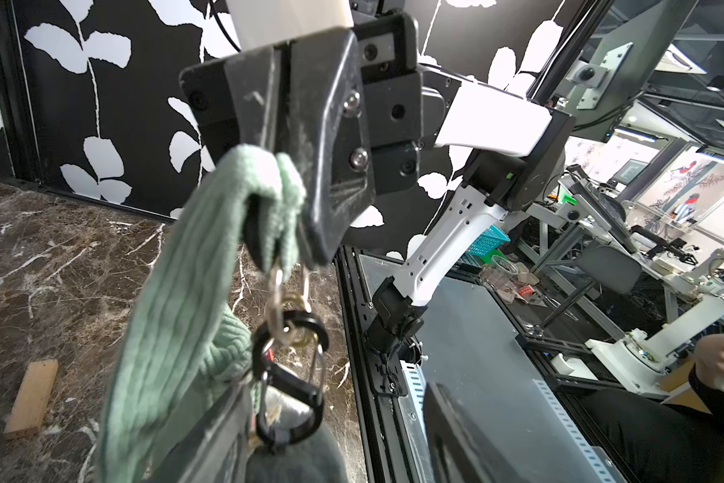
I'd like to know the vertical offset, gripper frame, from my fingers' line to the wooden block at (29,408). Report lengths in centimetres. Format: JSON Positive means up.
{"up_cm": -20.2}
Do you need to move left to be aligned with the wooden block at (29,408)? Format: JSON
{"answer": true}
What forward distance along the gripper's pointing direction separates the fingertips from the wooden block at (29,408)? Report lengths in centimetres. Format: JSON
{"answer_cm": 12.8}
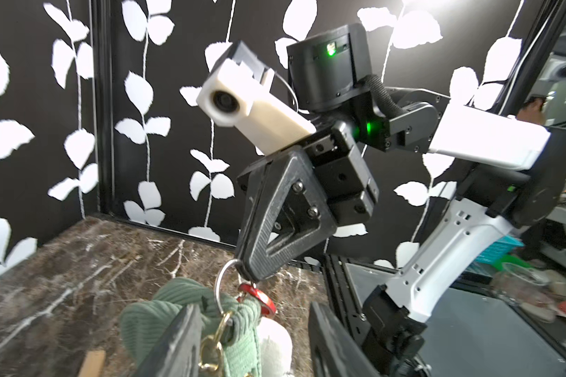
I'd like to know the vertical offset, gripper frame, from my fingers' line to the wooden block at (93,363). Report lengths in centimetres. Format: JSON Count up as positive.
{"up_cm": -31.2}
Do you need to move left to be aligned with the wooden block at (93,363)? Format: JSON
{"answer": true}
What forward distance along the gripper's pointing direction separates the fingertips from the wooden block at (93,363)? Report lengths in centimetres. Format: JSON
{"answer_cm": 14.1}
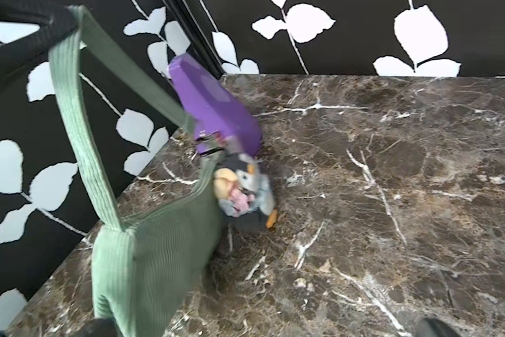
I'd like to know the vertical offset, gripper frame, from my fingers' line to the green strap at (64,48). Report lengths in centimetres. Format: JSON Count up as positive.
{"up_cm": 5.0}
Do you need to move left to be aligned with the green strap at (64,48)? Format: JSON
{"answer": true}
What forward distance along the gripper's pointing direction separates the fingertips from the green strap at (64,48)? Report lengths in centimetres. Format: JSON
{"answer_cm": 16.1}
